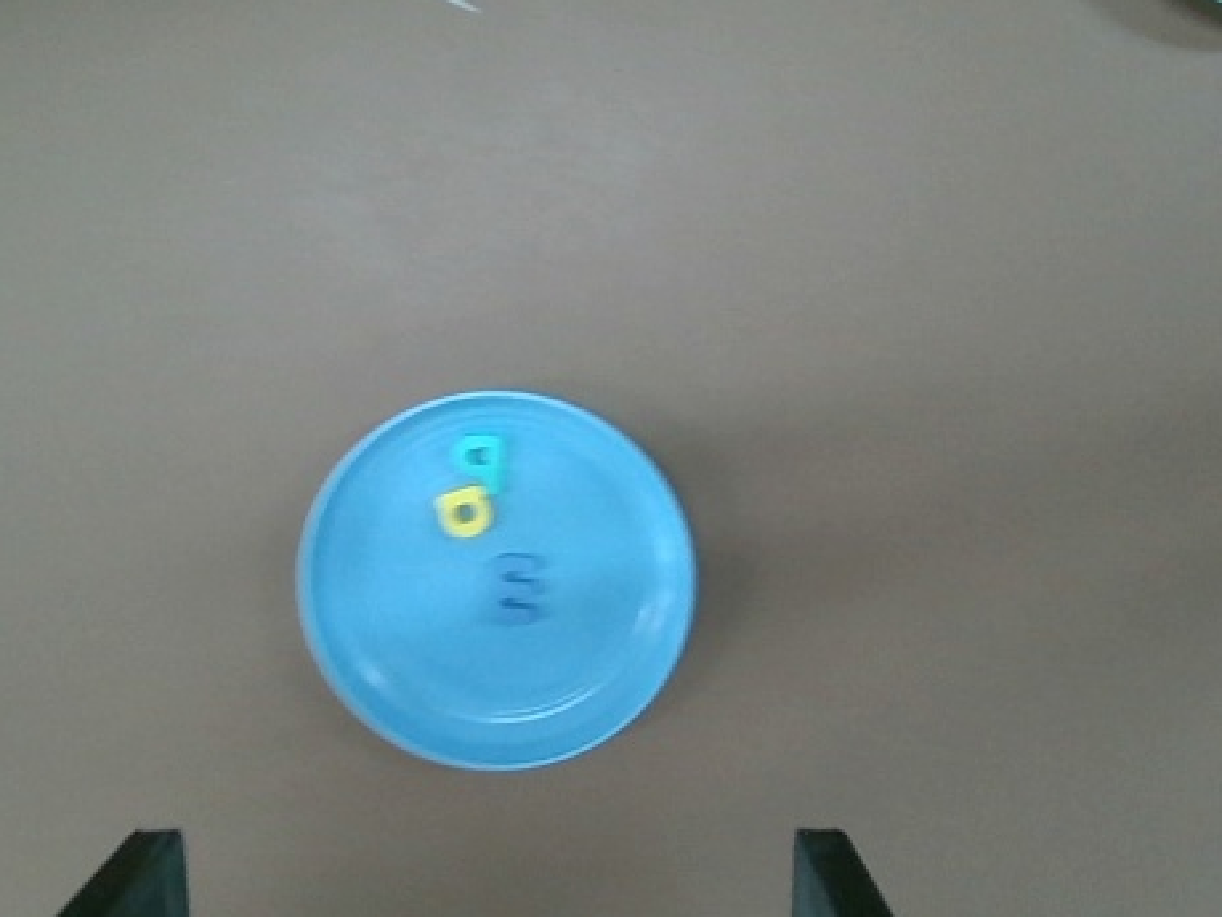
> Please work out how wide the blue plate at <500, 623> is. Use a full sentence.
The breadth of the blue plate at <500, 623> is about 19.9 centimetres.
